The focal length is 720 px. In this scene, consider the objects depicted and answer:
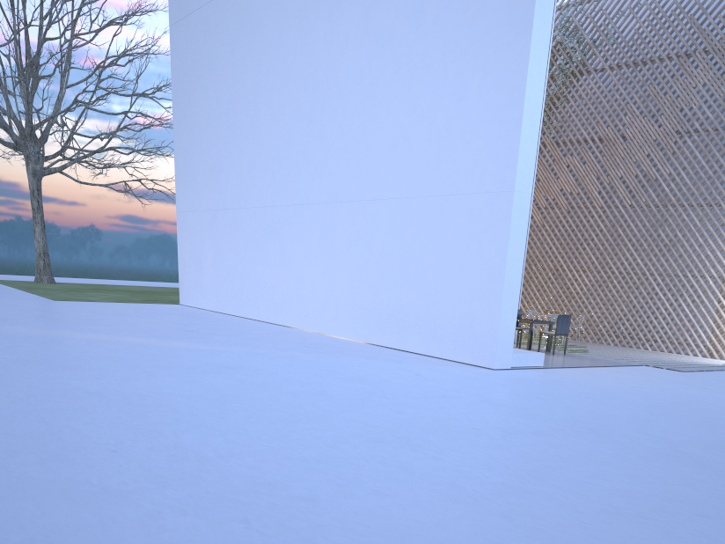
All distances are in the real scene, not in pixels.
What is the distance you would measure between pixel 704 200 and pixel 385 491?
7.90m

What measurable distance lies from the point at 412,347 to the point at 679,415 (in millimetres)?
3187

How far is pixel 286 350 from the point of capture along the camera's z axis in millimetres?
6821

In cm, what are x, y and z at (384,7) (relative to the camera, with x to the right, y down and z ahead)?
(22, -226, 796)

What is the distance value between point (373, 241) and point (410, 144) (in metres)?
0.98

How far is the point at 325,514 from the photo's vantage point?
7.21ft

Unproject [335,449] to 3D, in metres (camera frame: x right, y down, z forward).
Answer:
(-0.12, 0.73, 3.09)

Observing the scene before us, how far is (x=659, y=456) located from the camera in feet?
10.8

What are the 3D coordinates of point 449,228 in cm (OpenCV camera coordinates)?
(77, -35, 694)

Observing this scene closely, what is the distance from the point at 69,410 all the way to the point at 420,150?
456 centimetres

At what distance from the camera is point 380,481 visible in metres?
2.62

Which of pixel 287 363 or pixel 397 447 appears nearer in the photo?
pixel 397 447

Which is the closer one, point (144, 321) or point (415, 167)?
point (415, 167)

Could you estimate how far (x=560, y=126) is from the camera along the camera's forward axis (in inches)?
429

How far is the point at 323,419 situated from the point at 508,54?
3.82 m

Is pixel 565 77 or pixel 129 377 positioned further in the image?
pixel 565 77

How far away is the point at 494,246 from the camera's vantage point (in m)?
6.43

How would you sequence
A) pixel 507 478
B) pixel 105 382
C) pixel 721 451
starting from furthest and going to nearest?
1. pixel 105 382
2. pixel 721 451
3. pixel 507 478

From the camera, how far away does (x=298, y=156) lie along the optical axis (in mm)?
9292

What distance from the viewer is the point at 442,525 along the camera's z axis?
7.02ft

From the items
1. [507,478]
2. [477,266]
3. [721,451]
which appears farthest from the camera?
[477,266]

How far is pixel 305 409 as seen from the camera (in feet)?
13.1

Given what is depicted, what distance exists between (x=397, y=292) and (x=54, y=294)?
26.3 feet
